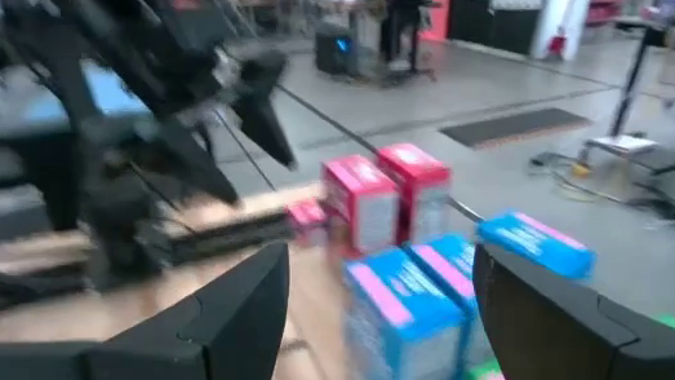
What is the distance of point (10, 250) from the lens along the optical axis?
721 mm

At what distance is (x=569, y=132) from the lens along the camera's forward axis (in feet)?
11.87

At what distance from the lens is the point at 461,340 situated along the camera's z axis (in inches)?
9.83

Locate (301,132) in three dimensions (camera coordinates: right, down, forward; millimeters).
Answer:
(-314, -504, 3706)

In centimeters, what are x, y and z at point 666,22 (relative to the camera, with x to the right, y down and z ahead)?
(201.8, -102.5, 250.8)

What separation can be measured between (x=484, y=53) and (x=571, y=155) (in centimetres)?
355.4

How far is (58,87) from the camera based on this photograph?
1.598 ft

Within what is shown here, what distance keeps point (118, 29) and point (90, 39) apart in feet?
0.12

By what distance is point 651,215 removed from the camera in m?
2.46

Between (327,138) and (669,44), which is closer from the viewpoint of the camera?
(669,44)

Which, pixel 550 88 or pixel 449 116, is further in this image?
pixel 550 88

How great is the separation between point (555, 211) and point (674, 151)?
1.41 metres

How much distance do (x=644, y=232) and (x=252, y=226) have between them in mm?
2429

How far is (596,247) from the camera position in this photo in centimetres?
218.0

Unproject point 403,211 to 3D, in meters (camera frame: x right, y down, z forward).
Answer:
(0.066, 0.021, 0.417)

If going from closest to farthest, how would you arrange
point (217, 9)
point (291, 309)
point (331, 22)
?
point (217, 9)
point (291, 309)
point (331, 22)

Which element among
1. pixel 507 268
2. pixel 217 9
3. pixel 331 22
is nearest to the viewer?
pixel 507 268

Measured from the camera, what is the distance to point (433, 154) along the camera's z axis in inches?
128.03

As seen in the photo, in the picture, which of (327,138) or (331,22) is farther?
(331,22)

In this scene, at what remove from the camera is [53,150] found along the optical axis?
0.89 m

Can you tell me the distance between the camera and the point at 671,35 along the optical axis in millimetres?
2461

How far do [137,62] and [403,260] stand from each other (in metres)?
0.25

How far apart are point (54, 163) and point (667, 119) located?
15.105ft
